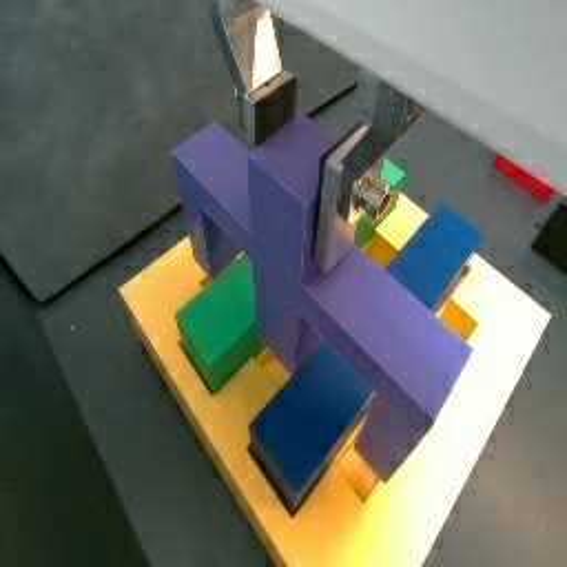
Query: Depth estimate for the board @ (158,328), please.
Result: 0.242 meters.
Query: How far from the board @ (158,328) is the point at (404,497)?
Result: 0.175 meters.
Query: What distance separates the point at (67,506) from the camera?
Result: 0.183 meters.
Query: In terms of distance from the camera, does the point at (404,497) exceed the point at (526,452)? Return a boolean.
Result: False
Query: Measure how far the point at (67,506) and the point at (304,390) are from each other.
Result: 0.135 meters.
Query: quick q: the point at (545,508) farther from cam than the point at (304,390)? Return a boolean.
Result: True
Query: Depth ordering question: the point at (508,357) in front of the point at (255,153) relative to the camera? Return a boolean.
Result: False
